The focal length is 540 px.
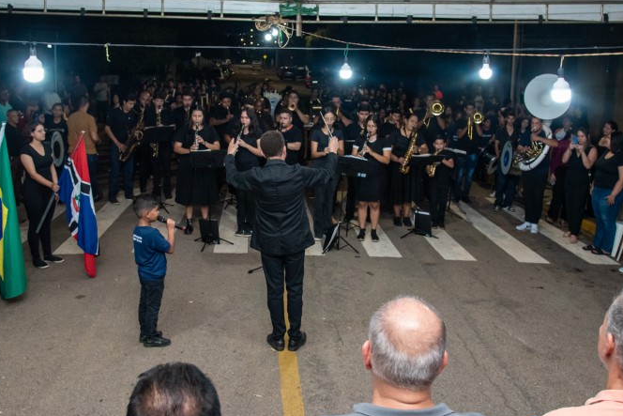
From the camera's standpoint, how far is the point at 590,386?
4974 millimetres

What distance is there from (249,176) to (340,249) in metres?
3.83

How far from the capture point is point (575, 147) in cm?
929

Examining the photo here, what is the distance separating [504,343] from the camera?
18.9 ft

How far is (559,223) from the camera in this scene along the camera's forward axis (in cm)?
1082

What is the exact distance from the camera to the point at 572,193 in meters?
9.48

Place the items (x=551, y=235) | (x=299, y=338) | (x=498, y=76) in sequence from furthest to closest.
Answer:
(x=498, y=76) > (x=551, y=235) > (x=299, y=338)

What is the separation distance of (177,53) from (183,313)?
24353mm

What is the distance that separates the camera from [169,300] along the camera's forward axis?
6.52 metres

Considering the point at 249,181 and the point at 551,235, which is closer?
the point at 249,181

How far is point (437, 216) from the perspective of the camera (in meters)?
10.2

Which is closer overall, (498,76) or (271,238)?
(271,238)

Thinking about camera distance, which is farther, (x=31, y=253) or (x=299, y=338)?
(x=31, y=253)

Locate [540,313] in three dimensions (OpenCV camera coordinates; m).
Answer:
(2.74, 1.25, 6.57)

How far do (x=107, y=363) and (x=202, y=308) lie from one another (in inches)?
56.2

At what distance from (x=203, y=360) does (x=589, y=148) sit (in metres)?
7.48

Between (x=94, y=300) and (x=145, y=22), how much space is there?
2128 cm

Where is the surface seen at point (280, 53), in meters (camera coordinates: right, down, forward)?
(-2.15, -10.48, 36.20)

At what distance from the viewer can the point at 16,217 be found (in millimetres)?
6103

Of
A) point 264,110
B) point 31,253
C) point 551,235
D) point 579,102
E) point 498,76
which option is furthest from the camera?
point 498,76

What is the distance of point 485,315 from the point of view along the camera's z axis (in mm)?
6451

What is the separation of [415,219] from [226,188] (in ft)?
15.6

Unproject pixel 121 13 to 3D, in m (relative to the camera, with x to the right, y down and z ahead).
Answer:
(-3.69, -3.77, 10.22)
